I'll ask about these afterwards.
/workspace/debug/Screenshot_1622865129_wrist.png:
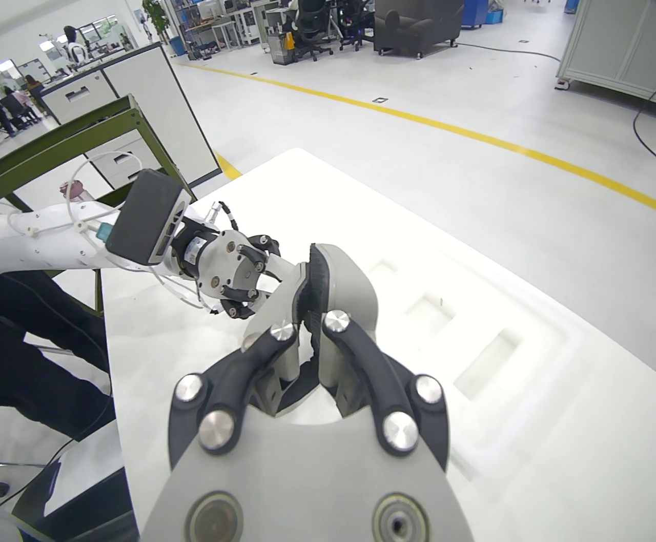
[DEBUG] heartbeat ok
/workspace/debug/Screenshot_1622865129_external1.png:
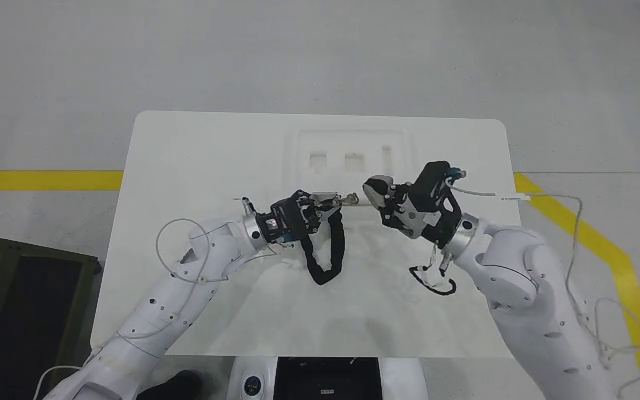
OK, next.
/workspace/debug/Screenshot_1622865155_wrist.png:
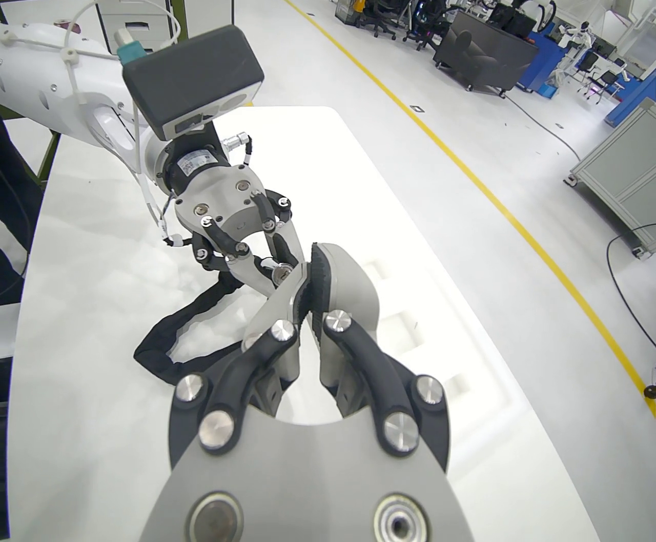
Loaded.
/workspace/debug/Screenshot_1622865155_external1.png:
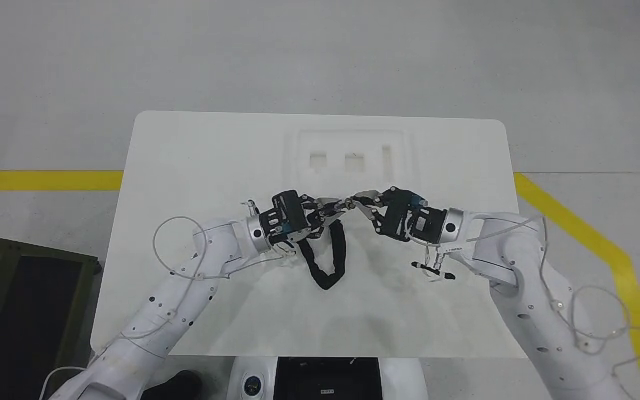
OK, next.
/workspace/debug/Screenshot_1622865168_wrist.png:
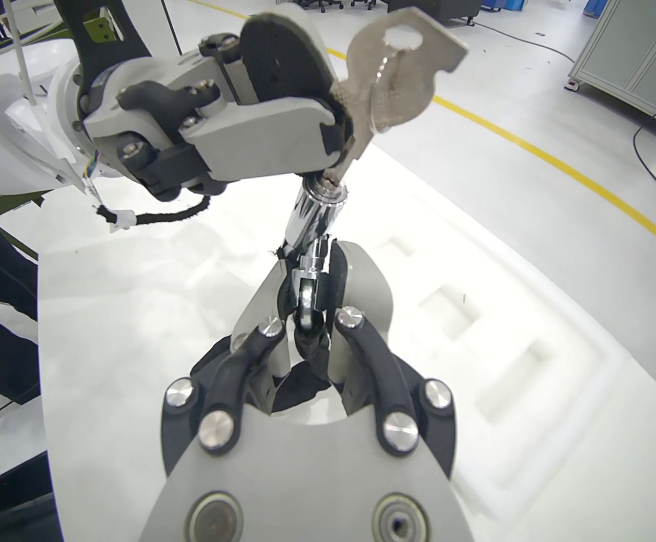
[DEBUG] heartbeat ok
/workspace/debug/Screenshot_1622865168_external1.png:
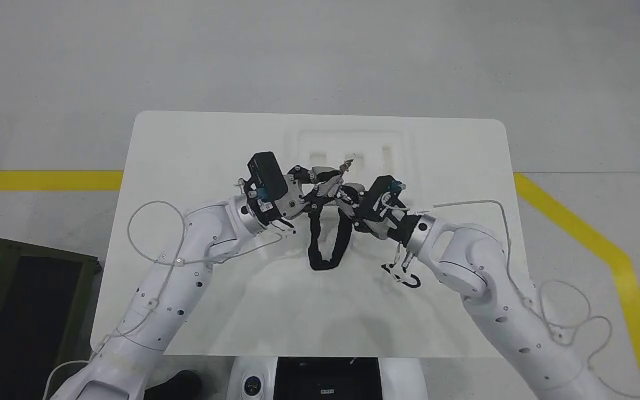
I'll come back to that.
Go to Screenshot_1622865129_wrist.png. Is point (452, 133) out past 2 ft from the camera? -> Yes
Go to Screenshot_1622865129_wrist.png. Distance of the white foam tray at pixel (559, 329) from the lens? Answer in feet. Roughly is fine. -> 1 ft
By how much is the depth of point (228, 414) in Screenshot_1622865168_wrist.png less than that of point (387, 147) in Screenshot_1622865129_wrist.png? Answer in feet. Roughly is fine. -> 6 ft
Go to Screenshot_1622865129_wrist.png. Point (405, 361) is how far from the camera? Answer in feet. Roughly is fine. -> 1 ft
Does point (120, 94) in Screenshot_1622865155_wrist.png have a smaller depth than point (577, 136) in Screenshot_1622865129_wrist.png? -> Yes
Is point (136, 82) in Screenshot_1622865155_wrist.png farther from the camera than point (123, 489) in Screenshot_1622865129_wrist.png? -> No
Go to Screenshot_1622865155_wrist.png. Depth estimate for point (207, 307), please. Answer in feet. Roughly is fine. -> 1 ft
